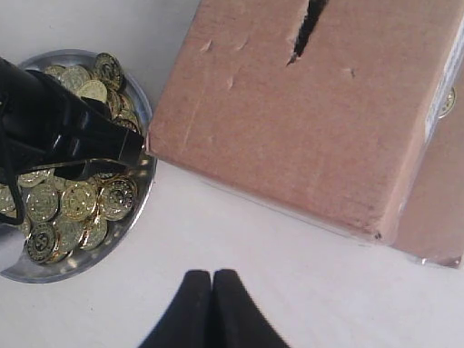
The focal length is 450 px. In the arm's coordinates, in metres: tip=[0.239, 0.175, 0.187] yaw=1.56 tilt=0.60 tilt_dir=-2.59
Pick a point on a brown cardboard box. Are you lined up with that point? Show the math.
Brown cardboard box: pixel (320, 134)
Spot straight below the gripper: (307, 268)
Offset right in the image ≈ 0.019 m
Offset up in the image ≈ 0.071 m
Image right, in the arm's axes = (cos(yaw), sin(yaw)) = (cos(1.56), sin(1.56)) = (0.011, 1.000)
Image up, in the arm's axes = (-sin(yaw), cos(yaw)) = (-1.000, 0.011)
Move = offset right × image right + offset up × image up = 0.019 × (0.011, 1.000) + 0.071 × (-1.000, 0.011) = (-0.071, 0.020) m
Goal = tip + move = (0.239, 0.175) + (-0.071, 0.020) = (0.168, 0.195) m
Length of the move = √((-0.071)² + 0.020²) = 0.074 m
Lined up (within 0.02 m)? 0.074 ≥ 0.02, so no
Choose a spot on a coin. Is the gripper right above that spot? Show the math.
Coin: pixel (44, 196)
Spot straight below the gripper: (307, 268)
Offset right in the image ≈ -0.226 m
Offset up in the image ≈ 0.055 m
Image right, in the arm's axes = (cos(yaw), sin(yaw)) = (cos(1.56), sin(1.56)) = (0.011, 1.000)
Image up, in the arm's axes = (-sin(yaw), cos(yaw)) = (-1.000, 0.011)
Move = offset right × image right + offset up × image up = -0.226 × (0.011, 1.000) + 0.055 × (-1.000, 0.011) = (-0.057, -0.225) m
Goal = tip + move = (0.239, 0.175) + (-0.057, -0.225) = (0.182, -0.050) m
Length of the move = √((-0.057)² + (-0.225)²) = 0.232 m
Lined up (within 0.02 m)? 0.232 ≥ 0.02, so no
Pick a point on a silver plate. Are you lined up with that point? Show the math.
Silver plate: pixel (25, 271)
Spot straight below the gripper: (307, 268)
Offset right in the image ≈ -0.237 m
Offset up in the image ≈ -0.010 m
Image right, in the arm's axes = (cos(yaw), sin(yaw)) = (cos(1.56), sin(1.56)) = (0.011, 1.000)
Image up, in the arm's axes = (-sin(yaw), cos(yaw)) = (-1.000, 0.011)
Move = offset right × image right + offset up × image up = -0.237 × (0.011, 1.000) + (-0.010) × (-1.000, 0.011) = (0.007, -0.237) m
Goal = tip + move = (0.239, 0.175) + (0.007, -0.237) = (0.246, -0.062) m
Length of the move = √(0.007² + (-0.237)²) = 0.237 m
Lined up (within 0.02 m)? 0.237 ≥ 0.02, so no
